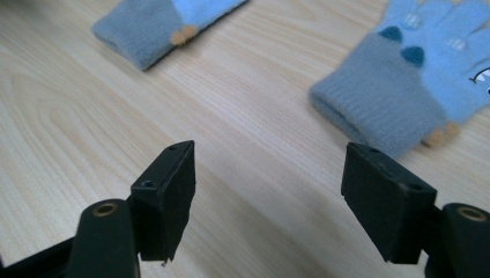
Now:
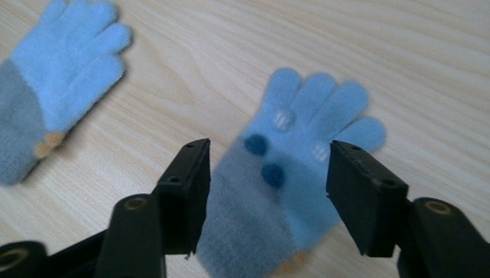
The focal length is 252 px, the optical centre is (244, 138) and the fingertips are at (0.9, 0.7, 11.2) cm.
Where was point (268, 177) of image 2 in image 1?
[409, 56]
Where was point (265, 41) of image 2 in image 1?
out of view
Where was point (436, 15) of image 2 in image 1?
out of view
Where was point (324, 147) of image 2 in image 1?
[458, 39]
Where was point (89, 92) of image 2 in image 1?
[221, 3]
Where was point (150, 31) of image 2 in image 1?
out of view
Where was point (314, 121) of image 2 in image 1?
[442, 24]
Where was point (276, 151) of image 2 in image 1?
[411, 41]
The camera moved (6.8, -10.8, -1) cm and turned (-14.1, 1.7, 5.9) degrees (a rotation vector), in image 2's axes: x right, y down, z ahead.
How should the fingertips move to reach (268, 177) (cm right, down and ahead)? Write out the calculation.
Match in image 1: (409, 56)
Lens distortion: small
Without the rotation = (409, 56) rotated by (14.1, -1.7, -5.9) degrees = (405, -37)
Parallax in y = -37 - 177 = -214 px
Pixels from centre = -37 - 138 = -175 px
Depth = (focal length × move down - pixels from centre × move ahead) / parallax = (252 × (-10.8) - (-175) × (-1)) / (-214) = (-2721.6 - 175) / (-214) = -2896.6 / (-214) = 13.5 cm
Right of the camera = (x - centre x) × depth / focal length = (268 - 244) × 13.5 / 252 = 1.3 cm
Down from the camera = (y - centre y) × depth / focal length = (177 - 138) × 13.5 / 252 = 2.1 cm
Offset = (right, down, depth) - fingertips = (1.3, 2.1, 13.5) - (0.9, 0.7, 11.2) = (0.4, 1.4, 2.3) cm
If I closed now, would that point be between the fingertips? no
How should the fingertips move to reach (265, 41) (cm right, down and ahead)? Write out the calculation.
Match in image 1: out of view, so can't triangulate
Depth ≈ 16.9 cm
Right of the camera = (x - centre x) × depth / focal length = (265 - 244) × 16.9 / 252 = 1.4 cm
Down from the camera = (y - centre y) × depth / focal length = (41 - 138) × 16.9 / 252 = -6.5 cm
Offset = (right, down, depth) - fingertips = (1.4, -6.5, 16.9) - (0.9, 0.7, 11.2) = (0.5, -7.2, 5.7) cm
If I closed now, would that point be between the fingertips? no
